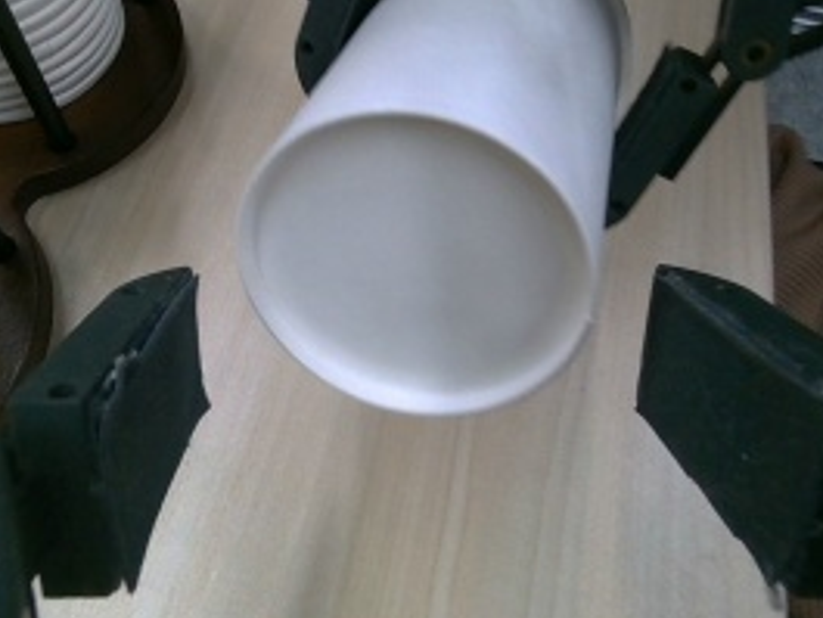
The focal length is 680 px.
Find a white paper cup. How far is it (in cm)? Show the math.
Location: (423, 212)
Opposite edges: (281, 142), (608, 182)
Apparent size = √((608 − 281)² + (182 − 142)²) = 329 px
Real size ≈ 4.8 cm
Distance from the camera = focal length × real size / apparent size = 680 × 4.8 / 329 = 9.9 cm
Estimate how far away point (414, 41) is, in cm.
9.9
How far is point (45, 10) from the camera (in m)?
0.180
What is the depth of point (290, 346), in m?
0.112
